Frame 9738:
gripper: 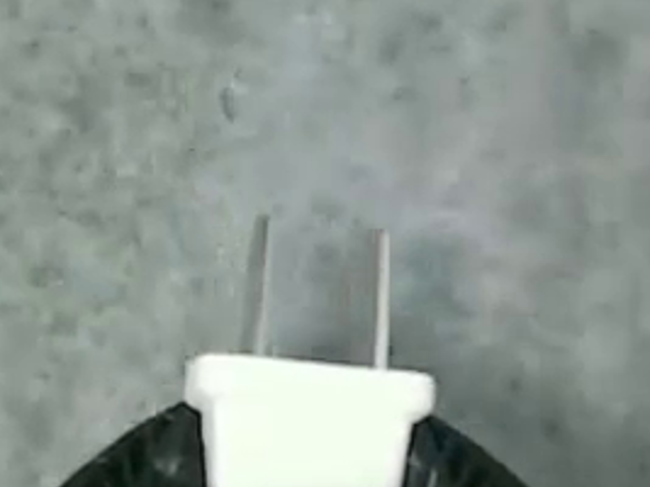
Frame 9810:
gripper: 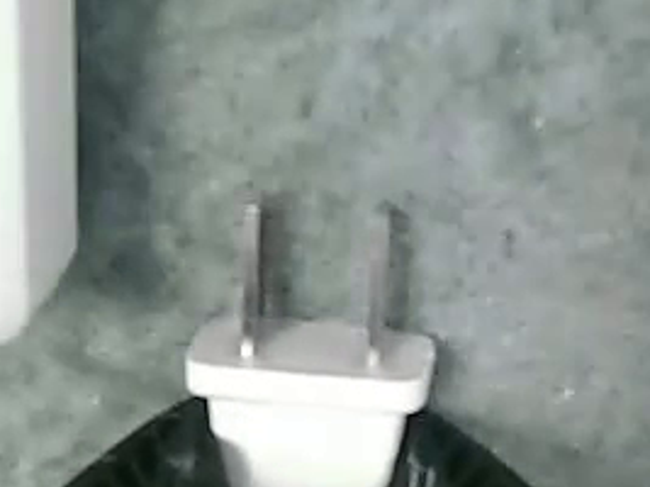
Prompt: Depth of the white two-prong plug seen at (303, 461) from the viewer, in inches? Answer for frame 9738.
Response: 4.6 inches

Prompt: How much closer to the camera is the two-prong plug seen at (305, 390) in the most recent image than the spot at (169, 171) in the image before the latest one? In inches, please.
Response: 0.8 inches

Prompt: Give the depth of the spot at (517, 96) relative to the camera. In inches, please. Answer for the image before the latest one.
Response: 5.4 inches

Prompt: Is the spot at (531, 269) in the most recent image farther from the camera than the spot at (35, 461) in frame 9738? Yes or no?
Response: no

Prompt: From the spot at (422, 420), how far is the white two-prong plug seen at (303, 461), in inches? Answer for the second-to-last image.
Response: 0.6 inches

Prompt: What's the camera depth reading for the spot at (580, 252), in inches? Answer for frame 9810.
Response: 4.8 inches

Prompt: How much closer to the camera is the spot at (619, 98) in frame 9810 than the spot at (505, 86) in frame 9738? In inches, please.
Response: 0.9 inches

